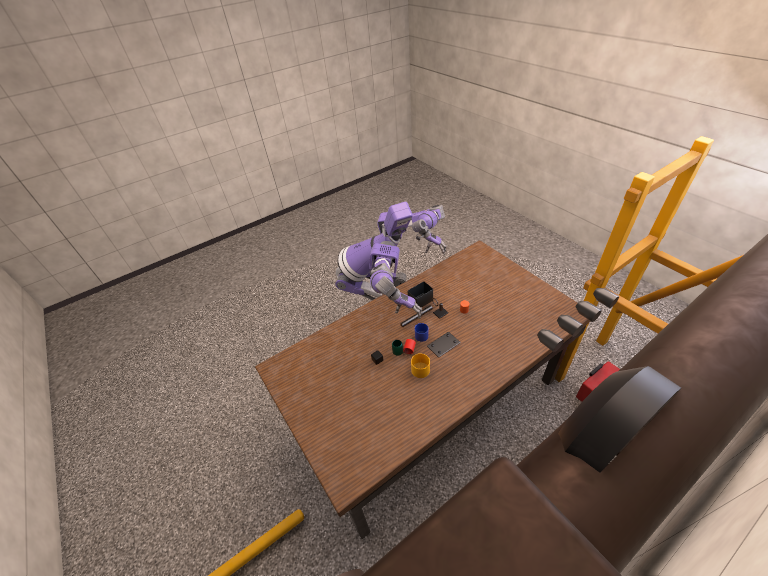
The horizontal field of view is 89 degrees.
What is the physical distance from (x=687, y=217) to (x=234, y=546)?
3.658 metres

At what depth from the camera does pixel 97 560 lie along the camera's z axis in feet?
7.052

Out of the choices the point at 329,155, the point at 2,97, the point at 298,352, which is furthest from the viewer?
the point at 329,155

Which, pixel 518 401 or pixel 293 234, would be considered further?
pixel 293 234

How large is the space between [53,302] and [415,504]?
3.765 metres

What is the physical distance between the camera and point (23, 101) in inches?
111.52

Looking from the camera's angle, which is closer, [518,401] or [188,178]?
[518,401]

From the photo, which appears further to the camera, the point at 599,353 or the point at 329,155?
the point at 329,155

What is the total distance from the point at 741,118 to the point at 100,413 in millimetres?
4632

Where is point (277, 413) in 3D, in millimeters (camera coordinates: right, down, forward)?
(-738, 869, 2702)

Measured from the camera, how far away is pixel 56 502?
237.5cm

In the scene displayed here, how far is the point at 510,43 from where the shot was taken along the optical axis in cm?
335.2

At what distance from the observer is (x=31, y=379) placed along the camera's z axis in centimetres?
282.9

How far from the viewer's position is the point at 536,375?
2759 mm

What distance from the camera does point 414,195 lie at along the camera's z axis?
4571mm

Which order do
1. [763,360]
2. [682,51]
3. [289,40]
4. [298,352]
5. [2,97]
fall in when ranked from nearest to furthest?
[763,360] < [298,352] < [682,51] < [2,97] < [289,40]

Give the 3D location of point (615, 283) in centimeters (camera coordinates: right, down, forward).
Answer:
(197.7, -3.8, 333.0)

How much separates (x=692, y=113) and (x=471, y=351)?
2.171m

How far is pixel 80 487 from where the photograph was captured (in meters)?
2.442

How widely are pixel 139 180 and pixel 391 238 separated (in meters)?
2.578

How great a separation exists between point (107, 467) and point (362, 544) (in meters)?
1.735

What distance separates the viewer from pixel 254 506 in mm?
2285

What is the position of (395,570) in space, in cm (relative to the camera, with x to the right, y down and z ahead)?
(1.9, 47.6, 65.8)
